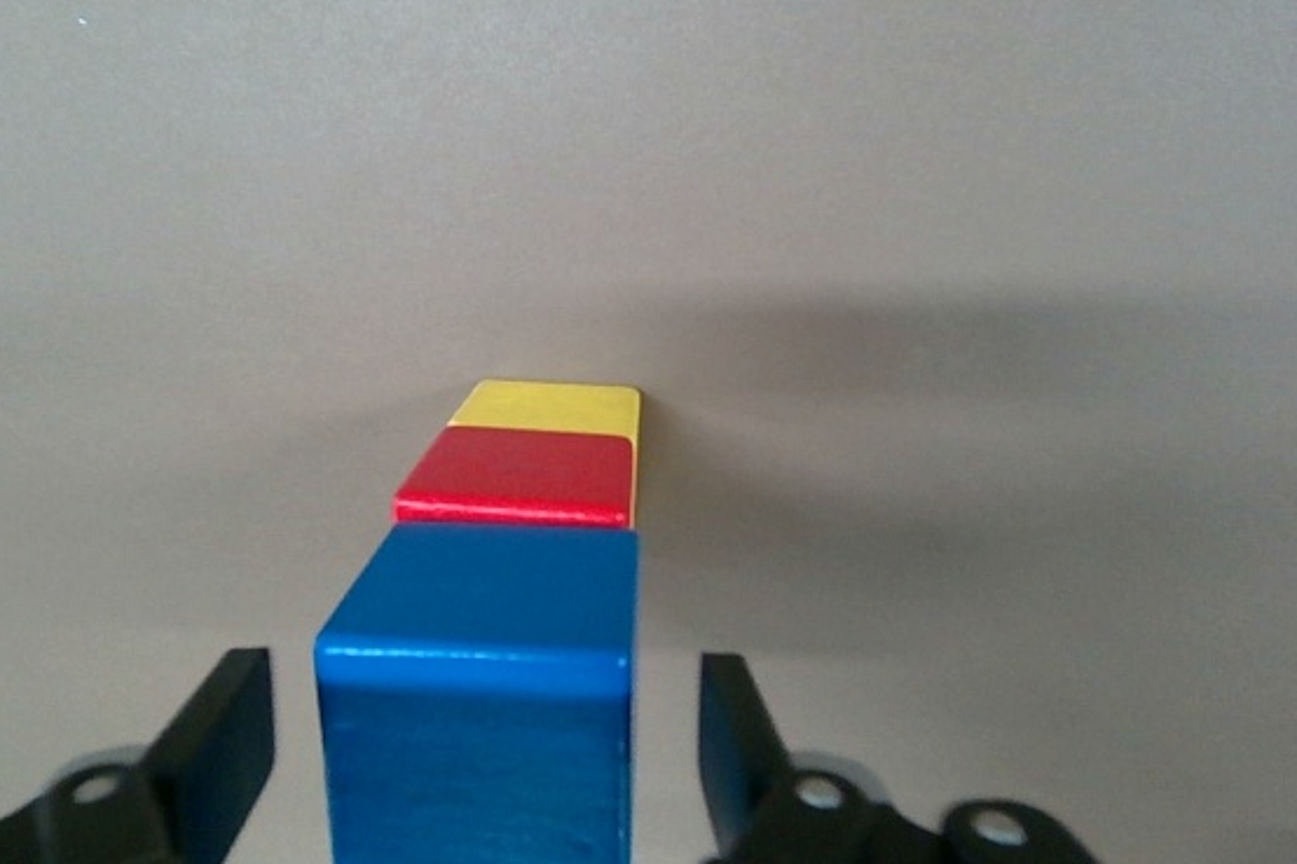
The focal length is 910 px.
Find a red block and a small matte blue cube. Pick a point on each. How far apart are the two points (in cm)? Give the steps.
Red block: at (478, 474), depth ≈ 19.9 cm
Small matte blue cube: at (471, 656), depth ≈ 13.6 cm
Difference in the image plane ≈ 2.0 cm
Depth difference = 19.9 − 13.6 = 6.3 cm
Straight-line distance = √(difference in the image plane² + depth difference²) = √(2.0² + 6.3²) = 6.6 cm
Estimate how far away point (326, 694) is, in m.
0.14
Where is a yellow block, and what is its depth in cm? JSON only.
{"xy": [551, 406], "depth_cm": 25.0}
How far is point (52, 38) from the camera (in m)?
0.27
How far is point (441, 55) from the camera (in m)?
0.26
